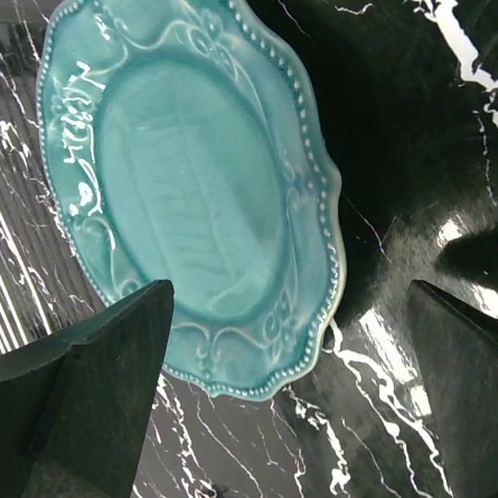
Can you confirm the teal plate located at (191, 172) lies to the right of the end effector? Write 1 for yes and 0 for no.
0
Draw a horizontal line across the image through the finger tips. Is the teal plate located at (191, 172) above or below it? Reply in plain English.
The teal plate located at (191, 172) appears above the finger tips in the image.
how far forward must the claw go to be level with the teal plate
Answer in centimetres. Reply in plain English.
Something like 7.5 cm.
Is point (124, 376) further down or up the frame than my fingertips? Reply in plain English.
Point (124, 376) is further down in the frame.
